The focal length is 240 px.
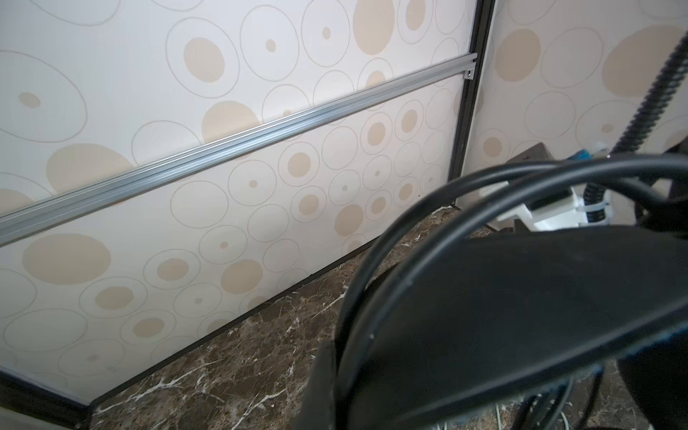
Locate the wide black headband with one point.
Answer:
(521, 316)

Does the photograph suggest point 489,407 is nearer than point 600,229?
Yes

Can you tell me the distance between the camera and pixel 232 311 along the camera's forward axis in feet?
2.190

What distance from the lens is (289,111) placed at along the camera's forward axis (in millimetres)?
493

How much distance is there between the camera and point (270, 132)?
18.30 inches

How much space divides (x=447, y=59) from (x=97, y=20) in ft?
2.269

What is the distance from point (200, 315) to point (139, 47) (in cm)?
54.7

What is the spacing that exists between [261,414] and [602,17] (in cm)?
97.6

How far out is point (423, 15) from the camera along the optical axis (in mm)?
538

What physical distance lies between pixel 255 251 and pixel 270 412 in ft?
1.070

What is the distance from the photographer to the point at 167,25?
0.347 m

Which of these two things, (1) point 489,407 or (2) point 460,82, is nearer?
(1) point 489,407

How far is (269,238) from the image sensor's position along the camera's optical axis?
0.623 m

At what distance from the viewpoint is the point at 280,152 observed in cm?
52.7

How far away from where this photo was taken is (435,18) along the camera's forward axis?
1.827 feet

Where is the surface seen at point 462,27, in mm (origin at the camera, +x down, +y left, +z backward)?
(-442, -306, -605)

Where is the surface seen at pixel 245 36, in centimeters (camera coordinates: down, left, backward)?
(-27.7, 15.8, -39.8)

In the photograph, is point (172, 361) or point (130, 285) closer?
point (130, 285)
